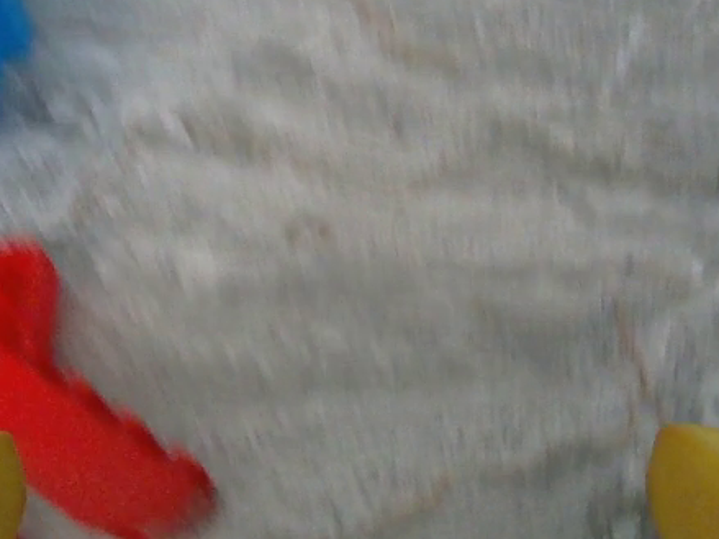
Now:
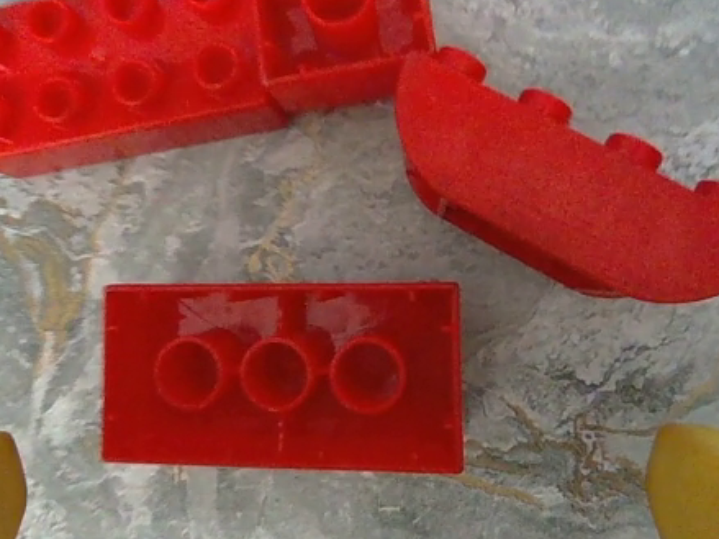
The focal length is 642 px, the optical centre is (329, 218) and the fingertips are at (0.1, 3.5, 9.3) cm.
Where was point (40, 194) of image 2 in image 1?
out of view
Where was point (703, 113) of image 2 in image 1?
[240, 404]
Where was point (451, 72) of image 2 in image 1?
[23, 372]
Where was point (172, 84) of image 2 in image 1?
out of view
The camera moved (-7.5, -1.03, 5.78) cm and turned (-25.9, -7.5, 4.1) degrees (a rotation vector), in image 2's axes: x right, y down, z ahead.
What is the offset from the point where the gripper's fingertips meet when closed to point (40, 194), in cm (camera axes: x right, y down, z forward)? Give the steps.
In image 1: out of view, so can't triangulate
Depth ≈ 14.5 cm
Right of the camera = (x - centre x) × depth / focal length = (40 - 329) × 14.5 / 642 = -6.5 cm
Down from the camera = (y - centre y) × depth / focal length = (194 - 218) × 14.5 / 642 = -0.5 cm
From the fingertips = (right, down, depth) - fingertips = (-6.5, -0.5, 14.5) - (0.1, 3.5, 9.3) = (-6.6, -4.0, 5.2) cm
Between the fingers? no
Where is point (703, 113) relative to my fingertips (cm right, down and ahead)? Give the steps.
In image 1: (240, 404)
Lens distortion: small
With the camera's turn undone = (240, 404) rotated by (25.9, 7.5, -4.1) degrees = (330, 110)
Parallax in x = 330 - 703 = -373 px
Pixels from centre = 330 - 329 = 1 px
Depth = (focal length × move right - pixels from centre × move ahead) / parallax = (642 × (-7.5) - 1 × 5.78) / (-373) = (-4815 - 5.78) / (-373) = -4820.78 / (-373) = 12.9 cm
Right of the camera = (x - centre x) × depth / focal length = (703 - 329) × 12.9 / 642 = 7.5 cm
Down from the camera = (y - centre y) × depth / focal length = (113 - 218) × 12.9 / 642 = -2.1 cm
From the fingertips = (right, down, depth) - fingertips = (7.5, -2.1, 12.9) - (0.1, 3.5, 9.3) = (7.4, -5.6, 3.6) cm
Between the fingers? no
